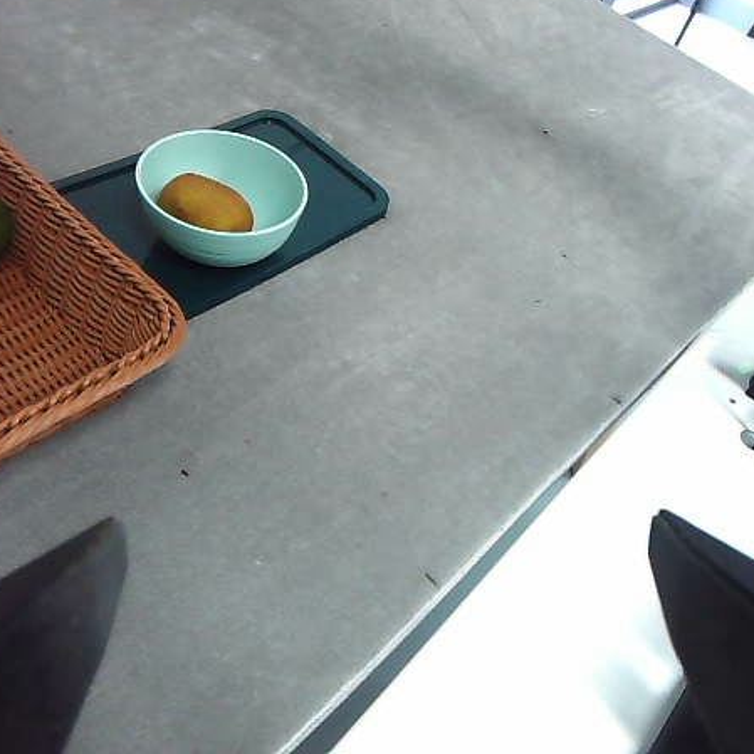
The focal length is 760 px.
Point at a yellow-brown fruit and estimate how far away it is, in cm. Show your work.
Position in the image: (205, 200)
Edges: (164, 187), (252, 220)
Span in pixels = sqrt((252 - 164)**2 + (220 - 187)**2) = 94 px
Physical span ~ 6.6 cm
Depth = focal length * physical span / span in pixels = 760 * 6.6 / 94 = 53.4 cm
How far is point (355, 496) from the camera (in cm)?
47.1
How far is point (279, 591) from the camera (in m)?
0.422
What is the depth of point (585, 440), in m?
0.545
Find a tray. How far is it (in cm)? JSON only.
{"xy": [329, 200], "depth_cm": 65.2}
